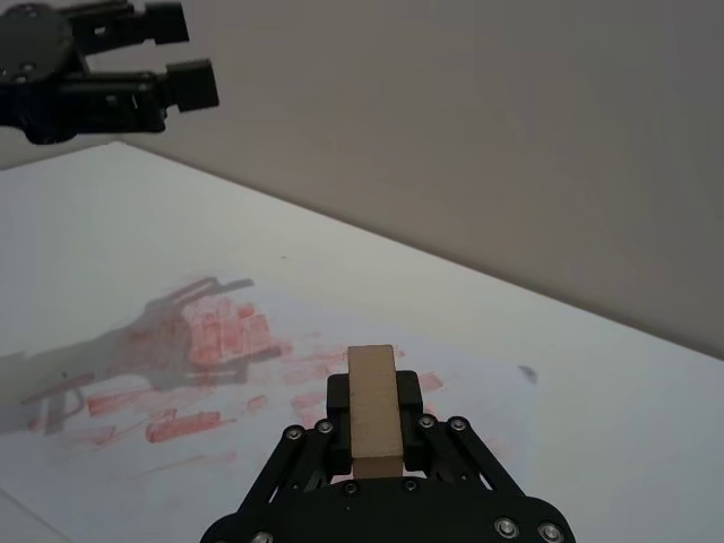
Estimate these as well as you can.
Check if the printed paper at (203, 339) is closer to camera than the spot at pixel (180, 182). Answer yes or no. Yes
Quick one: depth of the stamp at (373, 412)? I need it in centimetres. About 14.8cm
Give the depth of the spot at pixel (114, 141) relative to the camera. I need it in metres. About 0.623m
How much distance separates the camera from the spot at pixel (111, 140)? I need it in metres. About 0.625m
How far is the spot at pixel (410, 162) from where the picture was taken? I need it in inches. About 15.3in
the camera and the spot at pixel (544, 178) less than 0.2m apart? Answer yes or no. No
